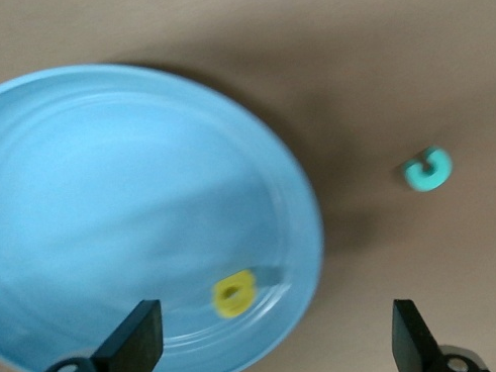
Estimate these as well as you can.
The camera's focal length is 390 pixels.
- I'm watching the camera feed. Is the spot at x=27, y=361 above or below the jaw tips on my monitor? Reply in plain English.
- The spot at x=27, y=361 appears below the jaw tips in the shot.
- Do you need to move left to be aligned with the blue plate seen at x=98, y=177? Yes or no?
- Yes.
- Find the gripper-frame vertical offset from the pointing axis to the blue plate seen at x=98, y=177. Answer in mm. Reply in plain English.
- In the tool frame, the vertical correction needed to align with the blue plate seen at x=98, y=177 is 50 mm up.
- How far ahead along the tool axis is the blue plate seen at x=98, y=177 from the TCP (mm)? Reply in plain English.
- Depth-wise, along the approach, the blue plate seen at x=98, y=177 lies in front of the fingers by 43 mm.
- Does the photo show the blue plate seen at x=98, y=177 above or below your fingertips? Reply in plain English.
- In the photo, the blue plate seen at x=98, y=177 is above the fingertips.
